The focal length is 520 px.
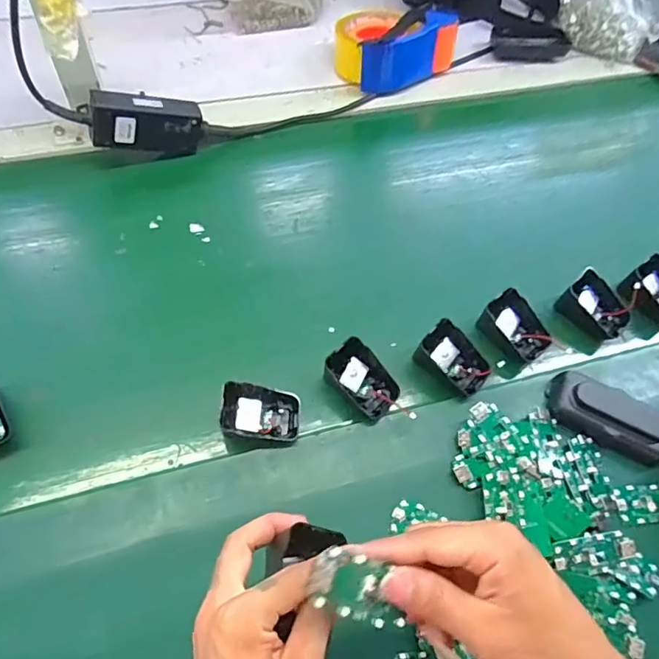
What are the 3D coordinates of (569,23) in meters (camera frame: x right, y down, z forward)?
(0.353, -0.450, 0.802)

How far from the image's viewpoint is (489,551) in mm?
264

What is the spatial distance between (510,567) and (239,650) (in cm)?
14.1

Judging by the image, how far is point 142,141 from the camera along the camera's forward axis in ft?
1.928

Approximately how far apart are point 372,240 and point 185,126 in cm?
24.6

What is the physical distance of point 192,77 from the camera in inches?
28.32

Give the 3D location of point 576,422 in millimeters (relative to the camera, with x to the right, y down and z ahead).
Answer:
(224, 85, 473)

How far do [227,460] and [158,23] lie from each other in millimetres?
656

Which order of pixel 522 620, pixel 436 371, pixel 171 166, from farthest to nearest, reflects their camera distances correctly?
pixel 171 166 > pixel 436 371 > pixel 522 620

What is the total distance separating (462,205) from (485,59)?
295 millimetres

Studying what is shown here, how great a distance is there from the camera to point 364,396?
466 mm

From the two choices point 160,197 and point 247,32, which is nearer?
point 160,197

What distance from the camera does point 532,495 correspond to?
16.73 inches

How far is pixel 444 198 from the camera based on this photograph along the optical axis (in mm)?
628

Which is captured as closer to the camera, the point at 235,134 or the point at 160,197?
the point at 160,197

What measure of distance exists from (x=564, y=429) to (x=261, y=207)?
386 mm

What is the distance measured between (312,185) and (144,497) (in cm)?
39.1

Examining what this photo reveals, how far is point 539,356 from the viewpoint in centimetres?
51.7

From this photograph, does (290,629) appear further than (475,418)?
No

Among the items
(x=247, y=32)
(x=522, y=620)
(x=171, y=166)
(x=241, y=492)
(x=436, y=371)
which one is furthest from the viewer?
(x=247, y=32)

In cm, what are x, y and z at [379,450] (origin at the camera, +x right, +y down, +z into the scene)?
(4.4, 10.5, 44.7)

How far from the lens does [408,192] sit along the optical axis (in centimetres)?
63.2

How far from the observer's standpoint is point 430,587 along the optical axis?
263 millimetres
